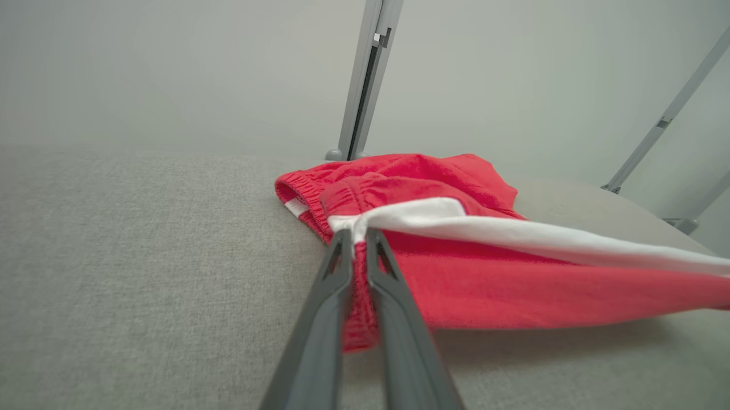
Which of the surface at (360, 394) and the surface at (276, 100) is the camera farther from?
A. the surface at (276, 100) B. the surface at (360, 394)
A
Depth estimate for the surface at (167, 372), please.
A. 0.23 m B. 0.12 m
B
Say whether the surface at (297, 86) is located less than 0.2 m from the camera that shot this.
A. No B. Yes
A
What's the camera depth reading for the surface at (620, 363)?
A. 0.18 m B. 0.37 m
A
